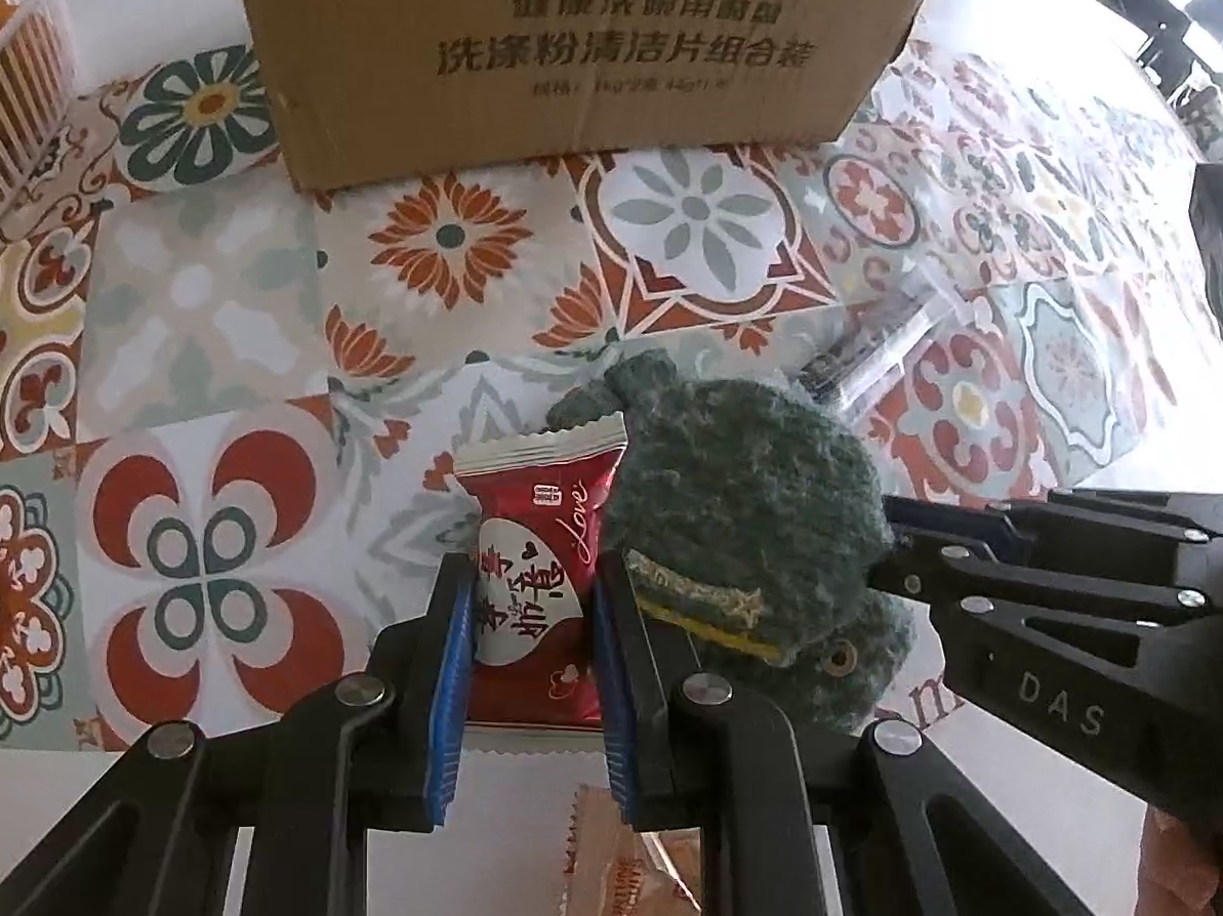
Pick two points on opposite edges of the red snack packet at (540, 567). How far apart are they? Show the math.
Real size ≈ 5.6 cm
Endpoints: (540, 433), (540, 723)
Size in pixels = 723 − 433 = 290 px
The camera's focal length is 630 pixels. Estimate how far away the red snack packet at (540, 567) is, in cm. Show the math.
Distance = focal length × real size / size in pixels = 630 × 5.6 / 290 = 12.2 cm
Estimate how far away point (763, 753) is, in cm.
6.5
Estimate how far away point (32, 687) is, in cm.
14.0
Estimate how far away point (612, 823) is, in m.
0.125
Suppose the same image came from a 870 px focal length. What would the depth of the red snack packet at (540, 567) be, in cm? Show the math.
Distance = focal length × real size / size in pixels = 870 × 5.6 / 290 = 16.8 cm
